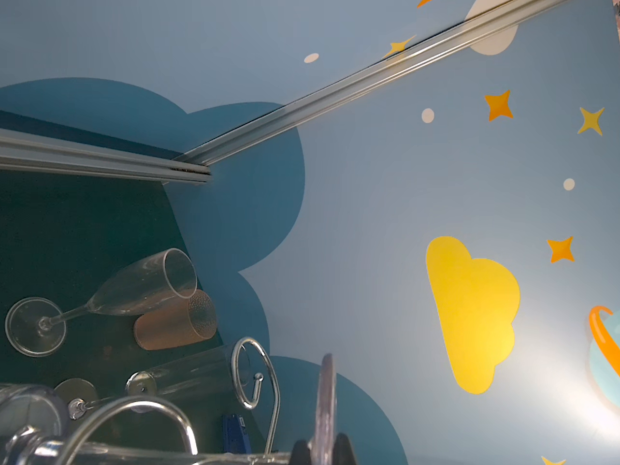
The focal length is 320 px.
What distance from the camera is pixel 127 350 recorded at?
0.503 m

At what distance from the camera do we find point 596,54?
62.9 cm

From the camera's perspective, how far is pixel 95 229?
52.7 cm

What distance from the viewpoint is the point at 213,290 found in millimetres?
822

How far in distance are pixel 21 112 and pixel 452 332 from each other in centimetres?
81.9

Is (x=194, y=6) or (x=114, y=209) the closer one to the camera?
(x=194, y=6)

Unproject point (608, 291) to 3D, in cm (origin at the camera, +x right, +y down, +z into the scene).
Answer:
(63.1, 11.7, 66.2)

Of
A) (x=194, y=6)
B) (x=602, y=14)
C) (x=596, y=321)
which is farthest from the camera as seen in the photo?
(x=596, y=321)

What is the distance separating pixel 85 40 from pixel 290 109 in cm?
42.7

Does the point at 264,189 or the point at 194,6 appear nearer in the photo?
the point at 194,6

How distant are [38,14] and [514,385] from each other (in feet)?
3.134

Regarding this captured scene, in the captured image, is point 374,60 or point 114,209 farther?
point 374,60

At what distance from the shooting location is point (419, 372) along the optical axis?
0.748m

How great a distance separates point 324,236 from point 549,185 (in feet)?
1.567

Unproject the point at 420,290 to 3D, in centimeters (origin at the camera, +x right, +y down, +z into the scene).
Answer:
(25.4, 12.8, 72.9)

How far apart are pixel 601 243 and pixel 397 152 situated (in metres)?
0.452

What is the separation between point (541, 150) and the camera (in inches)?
25.98

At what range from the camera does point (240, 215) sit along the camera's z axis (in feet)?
2.587

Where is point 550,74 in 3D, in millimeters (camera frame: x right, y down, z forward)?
(464, -279, 646)

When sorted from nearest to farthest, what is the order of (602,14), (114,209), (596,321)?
(114,209) < (602,14) < (596,321)

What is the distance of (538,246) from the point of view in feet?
2.222

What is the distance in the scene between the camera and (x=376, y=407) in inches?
30.58

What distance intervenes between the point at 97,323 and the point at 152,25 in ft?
1.219
